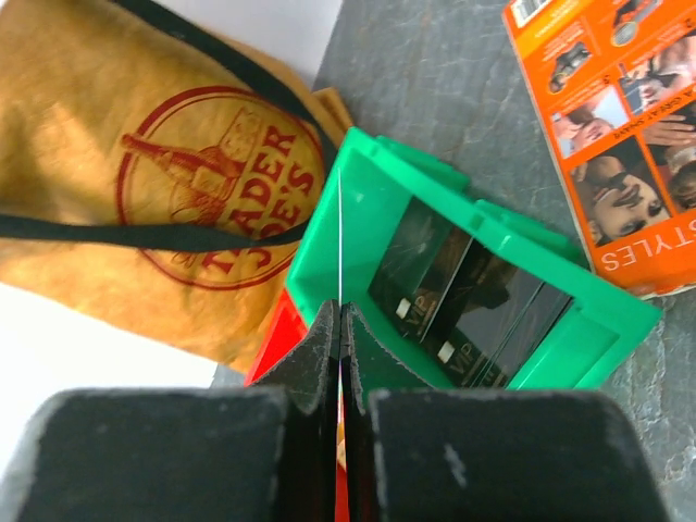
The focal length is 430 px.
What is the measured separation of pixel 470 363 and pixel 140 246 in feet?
0.76

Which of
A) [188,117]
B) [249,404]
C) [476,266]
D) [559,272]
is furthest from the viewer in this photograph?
[188,117]

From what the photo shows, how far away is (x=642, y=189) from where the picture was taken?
0.17m

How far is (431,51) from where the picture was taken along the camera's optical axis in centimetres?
33.4

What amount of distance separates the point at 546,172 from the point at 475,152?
56 mm

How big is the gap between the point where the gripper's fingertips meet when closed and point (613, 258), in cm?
11.9

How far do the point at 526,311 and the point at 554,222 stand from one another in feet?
0.16

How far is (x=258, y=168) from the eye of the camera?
0.32 metres

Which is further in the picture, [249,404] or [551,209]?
[551,209]

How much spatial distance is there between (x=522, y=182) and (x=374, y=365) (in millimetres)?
197

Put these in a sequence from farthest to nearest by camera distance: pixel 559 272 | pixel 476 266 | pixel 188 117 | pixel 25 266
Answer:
pixel 25 266, pixel 188 117, pixel 476 266, pixel 559 272

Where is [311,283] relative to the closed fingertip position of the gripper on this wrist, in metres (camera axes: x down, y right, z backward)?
(-0.003, -0.022, -0.150)

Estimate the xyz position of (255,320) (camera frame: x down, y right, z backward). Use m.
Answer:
(0.051, -0.081, -0.378)

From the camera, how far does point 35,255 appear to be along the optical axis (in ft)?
1.04

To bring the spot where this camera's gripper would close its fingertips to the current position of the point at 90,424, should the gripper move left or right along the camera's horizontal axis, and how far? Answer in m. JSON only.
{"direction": "left", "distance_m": 0.017}

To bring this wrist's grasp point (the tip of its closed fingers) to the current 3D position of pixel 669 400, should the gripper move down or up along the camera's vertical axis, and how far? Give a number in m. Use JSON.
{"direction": "down", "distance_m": 0.040}

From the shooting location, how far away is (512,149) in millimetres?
256

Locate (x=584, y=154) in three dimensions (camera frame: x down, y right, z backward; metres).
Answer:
(-0.050, 0.110, -0.195)

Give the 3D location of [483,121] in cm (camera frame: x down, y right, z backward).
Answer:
(-9.3, 9.0, -27.8)

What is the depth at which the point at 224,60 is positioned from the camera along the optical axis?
28.6 centimetres

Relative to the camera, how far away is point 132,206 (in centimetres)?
28.2

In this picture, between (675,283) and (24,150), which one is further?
(24,150)

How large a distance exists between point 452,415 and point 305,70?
508mm

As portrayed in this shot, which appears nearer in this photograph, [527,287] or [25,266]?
[527,287]

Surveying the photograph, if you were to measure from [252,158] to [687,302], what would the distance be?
0.878ft

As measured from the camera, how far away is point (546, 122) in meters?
0.21

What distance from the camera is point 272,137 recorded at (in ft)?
1.04
